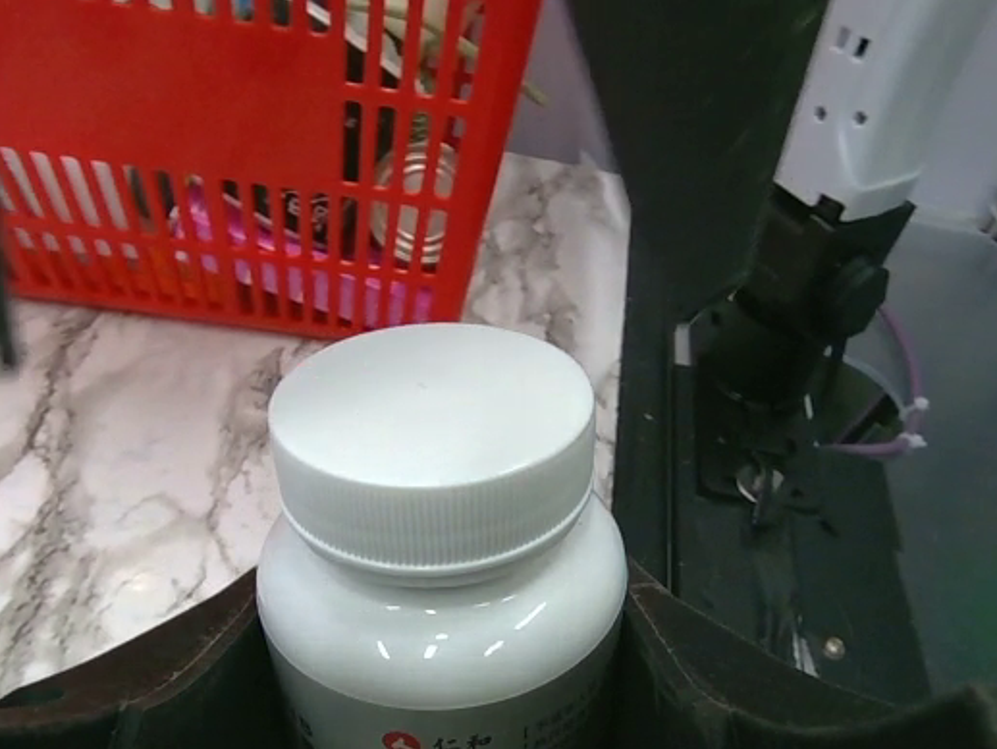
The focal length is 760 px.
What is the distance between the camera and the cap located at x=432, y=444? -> 79 millimeters
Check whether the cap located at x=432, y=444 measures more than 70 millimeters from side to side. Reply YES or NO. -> NO
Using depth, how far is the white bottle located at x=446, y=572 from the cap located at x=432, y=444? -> 13 millimeters
